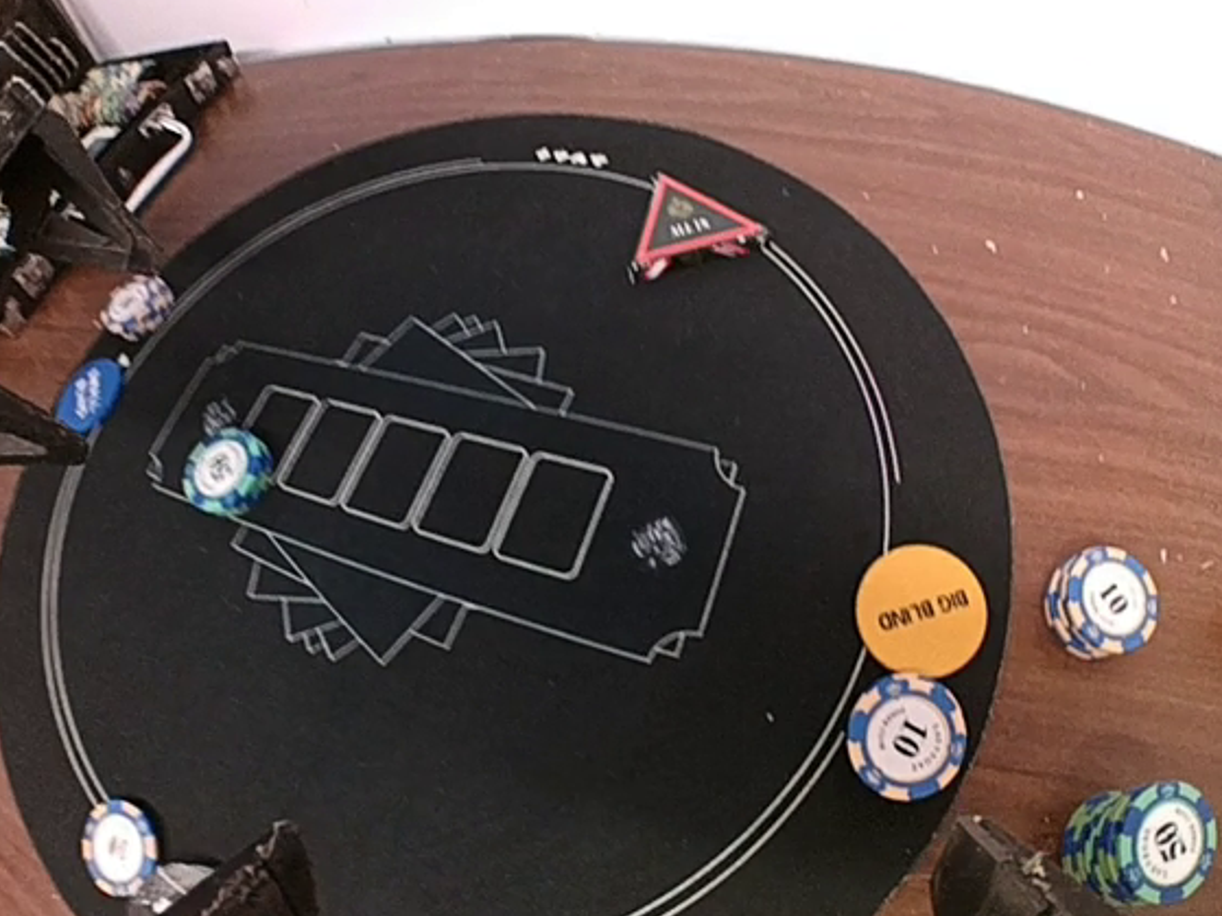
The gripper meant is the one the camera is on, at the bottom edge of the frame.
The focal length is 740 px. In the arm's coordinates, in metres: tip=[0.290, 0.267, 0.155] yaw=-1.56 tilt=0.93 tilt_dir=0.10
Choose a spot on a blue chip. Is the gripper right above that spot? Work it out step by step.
Blue chip: at (92, 392)
Spot straight below the gripper: (684, 871)
Error right in the picture ≈ -0.311 m
Error up in the picture ≈ 0.215 m
Picture right, in the arm's axes = (cos(yaw), sin(yaw)) = (cos(-1.56), sin(-1.56)) = (0.011, -1.000)
Picture up, in the arm's axes = (-sin(yaw), cos(yaw)) = (1.000, 0.011)
Move = error right · picture right + error up · picture up = -0.311 · (0.011, -1.000) + 0.215 · (1.000, 0.011) = (0.212, 0.313) m
Target = tip + move = (0.290, 0.267) + (0.212, 0.313) = (0.502, 0.580) m
Distance to move = √(0.212² + 0.313²) = 0.378 m
Lined up (within 0.02 m)? 0.378 ≥ 0.02, so no
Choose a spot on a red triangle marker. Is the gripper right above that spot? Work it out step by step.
Red triangle marker: at (685, 221)
Spot straight below the gripper: (684, 871)
Error right in the picture ≈ 0.015 m
Error up in the picture ≈ 0.271 m
Picture right, in the arm's axes = (cos(yaw), sin(yaw)) = (cos(-1.56), sin(-1.56)) = (0.011, -1.000)
Picture up, in the arm's axes = (-sin(yaw), cos(yaw)) = (1.000, 0.011)
Move = error right · picture right + error up · picture up = 0.015 · (0.011, -1.000) + 0.271 · (1.000, 0.011) = (0.271, -0.012) m
Target = tip + move = (0.290, 0.267) + (0.271, -0.012) = (0.561, 0.255) m
Distance to move = √(0.271² + (-0.012)²) = 0.271 m
Lined up (within 0.02 m)? 0.271 ≥ 0.02, so no
